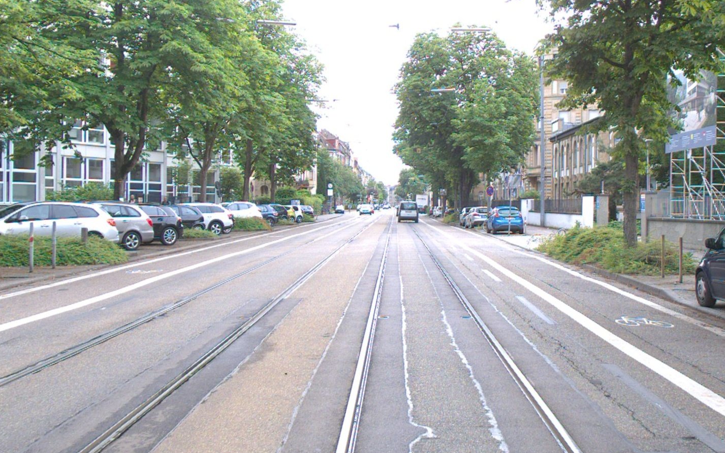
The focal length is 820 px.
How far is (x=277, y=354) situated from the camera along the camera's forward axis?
8643mm

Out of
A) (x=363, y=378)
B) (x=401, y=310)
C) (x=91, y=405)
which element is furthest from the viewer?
(x=401, y=310)

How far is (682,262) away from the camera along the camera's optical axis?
18707 millimetres

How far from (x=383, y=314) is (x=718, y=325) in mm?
4683

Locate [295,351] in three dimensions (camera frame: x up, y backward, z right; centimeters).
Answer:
(-126, -881, -70)

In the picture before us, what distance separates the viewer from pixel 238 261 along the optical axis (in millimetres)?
22456

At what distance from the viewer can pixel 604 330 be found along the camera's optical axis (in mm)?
10413

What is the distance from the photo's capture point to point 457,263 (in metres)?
21.7

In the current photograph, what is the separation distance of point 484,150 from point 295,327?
143ft

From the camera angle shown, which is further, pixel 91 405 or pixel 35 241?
pixel 35 241

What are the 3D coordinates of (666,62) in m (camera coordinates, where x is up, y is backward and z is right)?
(3.93, -20.21, 7.66)

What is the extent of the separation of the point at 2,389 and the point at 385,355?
3549 mm

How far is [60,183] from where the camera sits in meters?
50.2

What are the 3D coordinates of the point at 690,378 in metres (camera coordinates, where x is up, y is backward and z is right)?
(-1.35, -7.52, 3.06)

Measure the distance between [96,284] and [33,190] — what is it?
25960 mm

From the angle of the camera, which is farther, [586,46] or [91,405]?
[586,46]

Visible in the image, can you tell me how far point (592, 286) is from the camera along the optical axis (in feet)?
53.5

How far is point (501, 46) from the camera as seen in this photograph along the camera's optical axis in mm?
69283

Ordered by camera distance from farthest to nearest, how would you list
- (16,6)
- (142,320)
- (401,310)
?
1. (16,6)
2. (401,310)
3. (142,320)

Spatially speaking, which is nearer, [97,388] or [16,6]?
[97,388]

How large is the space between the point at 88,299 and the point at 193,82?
1711 cm

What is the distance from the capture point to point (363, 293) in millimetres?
14481

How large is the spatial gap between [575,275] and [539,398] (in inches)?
519
